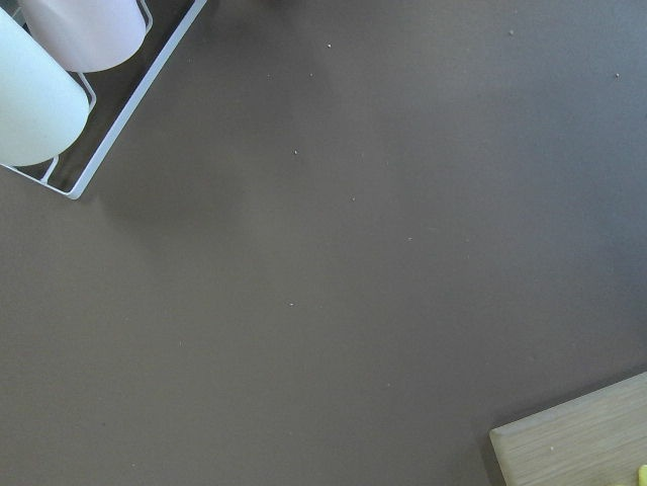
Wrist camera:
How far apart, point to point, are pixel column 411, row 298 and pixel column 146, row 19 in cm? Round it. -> 33 cm
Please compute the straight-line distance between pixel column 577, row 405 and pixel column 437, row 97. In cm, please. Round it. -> 29 cm
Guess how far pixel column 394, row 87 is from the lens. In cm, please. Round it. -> 43 cm
